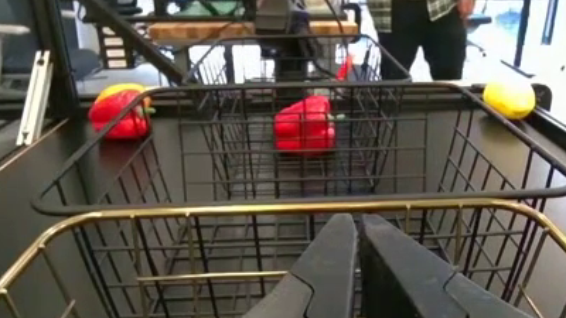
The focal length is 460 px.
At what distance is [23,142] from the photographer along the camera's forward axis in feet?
2.19

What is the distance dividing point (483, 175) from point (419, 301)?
503 millimetres

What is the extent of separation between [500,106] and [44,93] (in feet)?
2.24

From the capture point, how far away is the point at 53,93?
0.74 m

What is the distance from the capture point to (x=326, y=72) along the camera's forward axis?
758mm

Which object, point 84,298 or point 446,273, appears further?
point 84,298

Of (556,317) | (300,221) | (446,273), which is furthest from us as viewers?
(300,221)

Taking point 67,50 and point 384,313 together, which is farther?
point 67,50

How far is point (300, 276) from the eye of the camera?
7.2cm

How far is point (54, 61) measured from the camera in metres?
0.73

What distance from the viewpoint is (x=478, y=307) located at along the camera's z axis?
0.201 feet

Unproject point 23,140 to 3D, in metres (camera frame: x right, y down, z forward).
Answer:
(-0.358, -0.025, 0.668)

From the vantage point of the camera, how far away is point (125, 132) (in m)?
0.66

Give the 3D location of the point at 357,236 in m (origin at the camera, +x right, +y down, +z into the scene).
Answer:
(0.016, 0.016, 0.094)

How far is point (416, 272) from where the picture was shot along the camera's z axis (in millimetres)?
73

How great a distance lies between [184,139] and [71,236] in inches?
9.64

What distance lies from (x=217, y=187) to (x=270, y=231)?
4.33 inches

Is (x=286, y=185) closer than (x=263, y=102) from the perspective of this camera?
Yes

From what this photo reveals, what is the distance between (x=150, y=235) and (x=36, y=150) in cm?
31.0

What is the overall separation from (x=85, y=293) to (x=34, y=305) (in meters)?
0.03

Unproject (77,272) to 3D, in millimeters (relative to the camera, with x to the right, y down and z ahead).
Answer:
(-163, 90, 378)

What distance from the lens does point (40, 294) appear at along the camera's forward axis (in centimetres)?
35.6

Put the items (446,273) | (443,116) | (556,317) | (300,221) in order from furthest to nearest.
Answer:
(443,116), (300,221), (556,317), (446,273)
